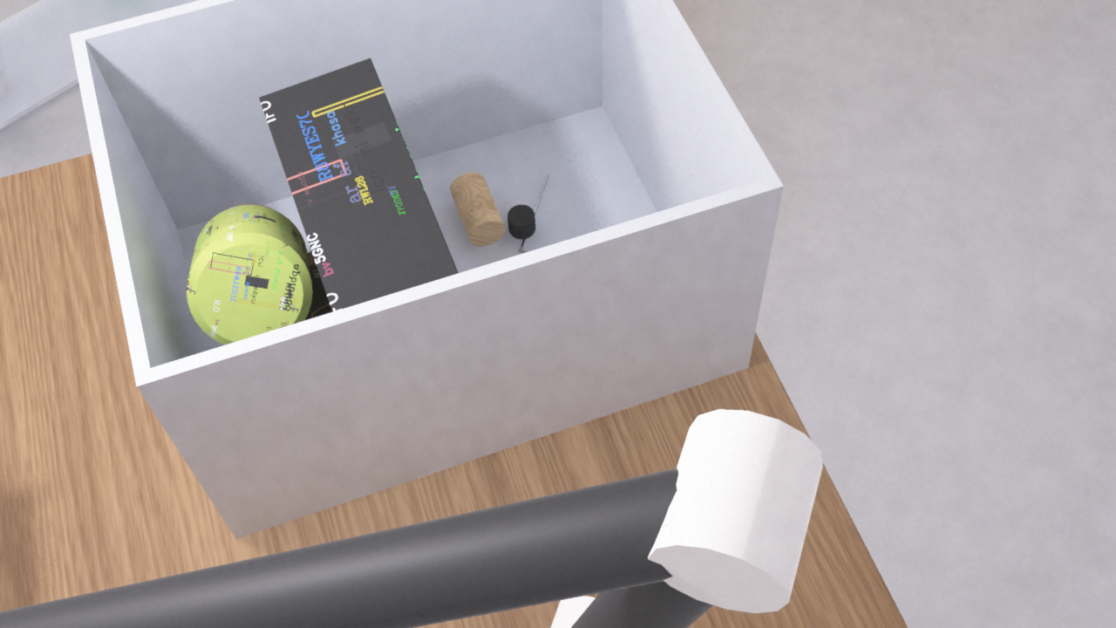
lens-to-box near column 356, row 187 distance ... 31.3 inches
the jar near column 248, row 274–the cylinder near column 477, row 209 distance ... 10.2 inches
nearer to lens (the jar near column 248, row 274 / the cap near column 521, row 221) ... the jar
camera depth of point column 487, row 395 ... 32.6 inches
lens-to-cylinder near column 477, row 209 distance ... 38.7 inches
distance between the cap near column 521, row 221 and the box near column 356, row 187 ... 8.5 inches
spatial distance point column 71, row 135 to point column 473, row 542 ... 68.7 inches
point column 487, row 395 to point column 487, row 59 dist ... 12.1 inches
